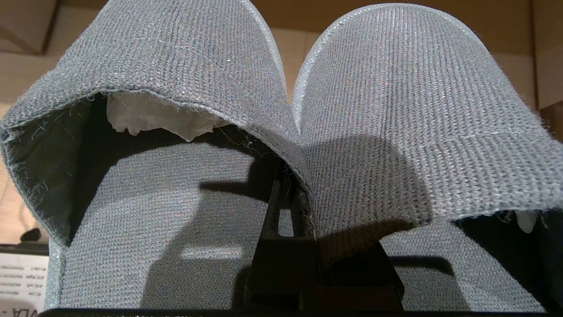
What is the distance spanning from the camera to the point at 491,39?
2.201 ft
